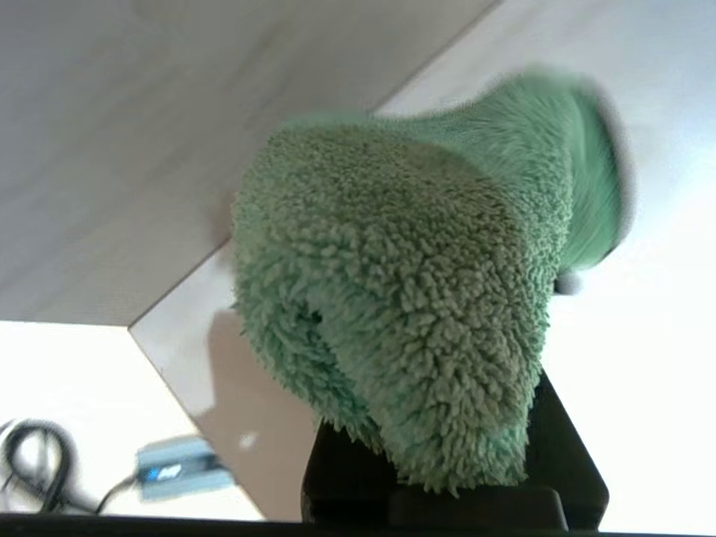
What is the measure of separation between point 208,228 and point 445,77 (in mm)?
134

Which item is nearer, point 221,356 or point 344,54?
point 344,54

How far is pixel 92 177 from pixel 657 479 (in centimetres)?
24.1

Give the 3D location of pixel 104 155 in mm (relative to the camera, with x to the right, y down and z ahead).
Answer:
(-76, -34, 149)

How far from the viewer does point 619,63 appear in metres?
0.222

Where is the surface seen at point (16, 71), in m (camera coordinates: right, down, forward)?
(-0.079, -0.046, 0.116)

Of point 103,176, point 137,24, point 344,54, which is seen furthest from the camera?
point 344,54

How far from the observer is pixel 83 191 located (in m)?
0.154

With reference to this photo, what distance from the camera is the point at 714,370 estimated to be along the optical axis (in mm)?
196

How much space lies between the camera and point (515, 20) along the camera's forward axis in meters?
0.234

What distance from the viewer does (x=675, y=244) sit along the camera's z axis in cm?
20.6

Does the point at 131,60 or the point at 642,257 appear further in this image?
the point at 642,257

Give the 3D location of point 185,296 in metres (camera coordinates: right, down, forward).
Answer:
(-0.083, 0.014, 0.239)

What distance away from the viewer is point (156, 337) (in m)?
0.236

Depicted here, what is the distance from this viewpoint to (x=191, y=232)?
8.39 inches

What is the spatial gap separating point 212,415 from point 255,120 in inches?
5.28

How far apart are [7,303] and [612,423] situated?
0.777ft

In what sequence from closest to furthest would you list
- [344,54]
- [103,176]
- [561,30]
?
[103,176]
[344,54]
[561,30]

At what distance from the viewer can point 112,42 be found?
4.96 inches

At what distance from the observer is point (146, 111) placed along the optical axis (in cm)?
14.8

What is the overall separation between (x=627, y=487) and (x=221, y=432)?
0.589 feet

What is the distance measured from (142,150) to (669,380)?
0.223 meters

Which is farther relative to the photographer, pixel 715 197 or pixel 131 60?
pixel 715 197
